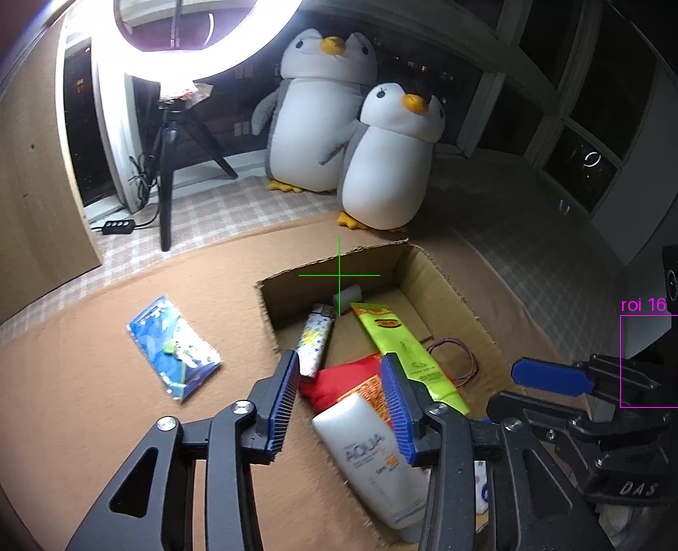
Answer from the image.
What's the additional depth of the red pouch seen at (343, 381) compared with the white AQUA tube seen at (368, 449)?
4.9 cm.

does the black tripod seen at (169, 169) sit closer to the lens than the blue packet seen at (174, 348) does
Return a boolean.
False

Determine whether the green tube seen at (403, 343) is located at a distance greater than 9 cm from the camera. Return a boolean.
True

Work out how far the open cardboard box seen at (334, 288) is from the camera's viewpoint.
26.4 cm.

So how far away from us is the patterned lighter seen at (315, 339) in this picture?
22.7 cm.

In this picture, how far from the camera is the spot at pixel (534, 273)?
40.3 cm.

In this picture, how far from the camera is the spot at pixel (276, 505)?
15.4 cm.

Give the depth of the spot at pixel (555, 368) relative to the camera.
11.5 cm.

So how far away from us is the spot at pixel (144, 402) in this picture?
17.8 cm.

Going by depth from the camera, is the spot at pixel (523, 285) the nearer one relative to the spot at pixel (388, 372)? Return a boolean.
False

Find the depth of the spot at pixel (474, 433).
6.7 cm.

